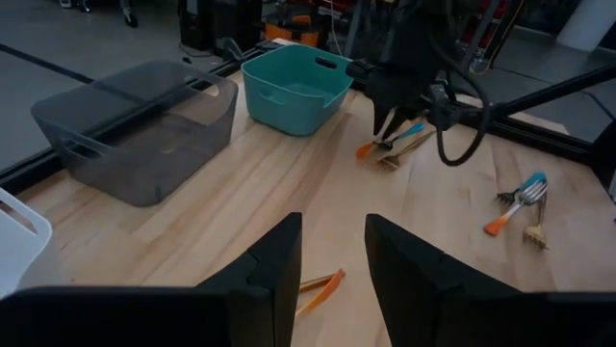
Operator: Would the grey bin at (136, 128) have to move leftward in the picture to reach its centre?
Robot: No
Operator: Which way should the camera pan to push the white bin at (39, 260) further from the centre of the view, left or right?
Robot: Right
